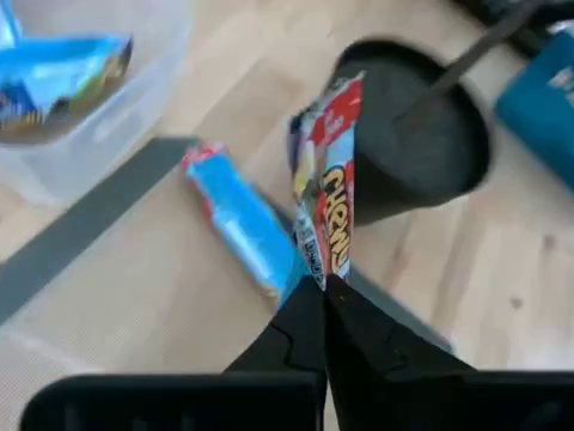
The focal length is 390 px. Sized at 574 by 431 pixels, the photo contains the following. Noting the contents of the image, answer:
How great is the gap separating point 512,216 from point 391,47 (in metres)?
0.241

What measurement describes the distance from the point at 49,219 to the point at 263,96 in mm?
196

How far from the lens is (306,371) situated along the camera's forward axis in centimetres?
5.8

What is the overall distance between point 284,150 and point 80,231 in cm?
16.7

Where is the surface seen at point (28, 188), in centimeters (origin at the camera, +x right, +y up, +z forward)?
(-15.9, 1.7, 23.3)

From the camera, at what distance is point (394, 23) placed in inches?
18.13

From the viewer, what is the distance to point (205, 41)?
0.339 metres

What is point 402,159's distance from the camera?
0.842 feet

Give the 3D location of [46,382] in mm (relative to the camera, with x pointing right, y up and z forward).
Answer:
(-132, -91, 206)

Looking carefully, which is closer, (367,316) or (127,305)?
(367,316)

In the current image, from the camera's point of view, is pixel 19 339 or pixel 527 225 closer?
pixel 19 339

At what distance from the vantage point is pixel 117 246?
247mm

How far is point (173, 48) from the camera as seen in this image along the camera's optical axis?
322 millimetres

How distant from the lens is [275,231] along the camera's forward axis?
0.271m

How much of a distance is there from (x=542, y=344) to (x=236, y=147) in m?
0.333

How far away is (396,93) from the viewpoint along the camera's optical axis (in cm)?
27.6

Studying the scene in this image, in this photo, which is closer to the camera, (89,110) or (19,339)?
(19,339)

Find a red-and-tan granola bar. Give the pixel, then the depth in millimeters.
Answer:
(328, 180), 108 millimeters

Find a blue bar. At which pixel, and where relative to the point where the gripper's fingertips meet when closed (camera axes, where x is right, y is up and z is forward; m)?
(248, 228), offset (-0.035, 0.012, 0.155)
